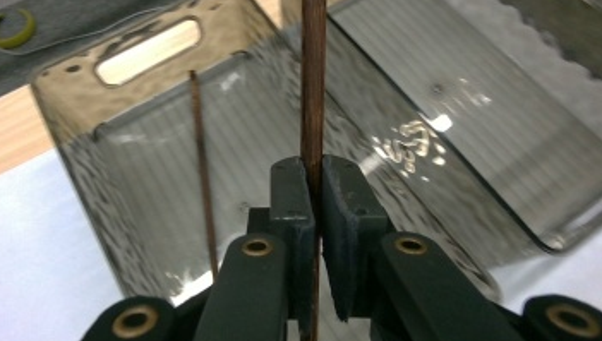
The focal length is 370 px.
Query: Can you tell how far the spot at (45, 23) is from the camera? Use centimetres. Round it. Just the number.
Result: 120
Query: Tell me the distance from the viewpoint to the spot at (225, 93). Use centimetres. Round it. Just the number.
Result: 31
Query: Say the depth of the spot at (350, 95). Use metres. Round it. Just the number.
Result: 0.28
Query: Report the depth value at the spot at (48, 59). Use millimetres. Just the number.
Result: 1144
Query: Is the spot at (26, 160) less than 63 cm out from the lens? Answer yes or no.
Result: yes
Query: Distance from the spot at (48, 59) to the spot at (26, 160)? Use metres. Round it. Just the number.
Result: 1.07
